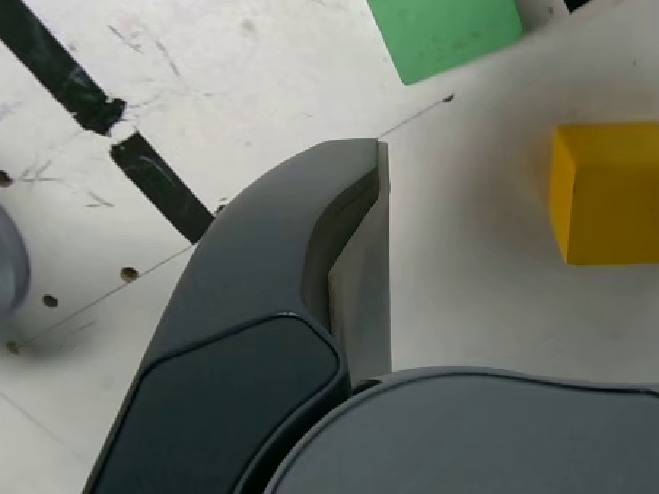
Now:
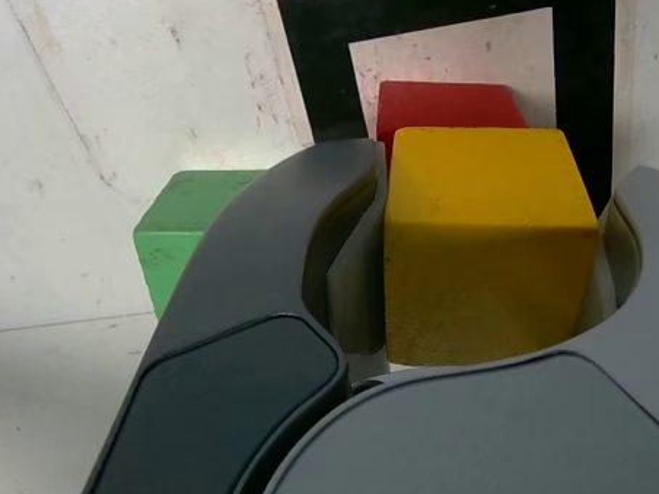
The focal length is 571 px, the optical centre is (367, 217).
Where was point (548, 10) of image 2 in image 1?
out of view
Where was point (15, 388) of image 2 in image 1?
hidden
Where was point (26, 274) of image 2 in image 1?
[258, 135]
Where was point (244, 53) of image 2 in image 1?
out of view
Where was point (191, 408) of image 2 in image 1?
on the gripper
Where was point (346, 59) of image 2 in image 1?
out of view
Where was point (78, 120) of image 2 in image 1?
out of view
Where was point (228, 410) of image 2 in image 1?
on the gripper
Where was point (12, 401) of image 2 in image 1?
hidden
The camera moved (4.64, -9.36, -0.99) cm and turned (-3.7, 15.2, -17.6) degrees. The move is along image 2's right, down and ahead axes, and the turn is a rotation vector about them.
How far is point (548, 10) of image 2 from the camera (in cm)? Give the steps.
Same point in image 1: out of view, so can't triangulate
Depth ≈ 16.9 cm
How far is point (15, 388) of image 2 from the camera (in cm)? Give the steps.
Same point in image 1: hidden, so can't triangulate
Depth ≈ 26.4 cm
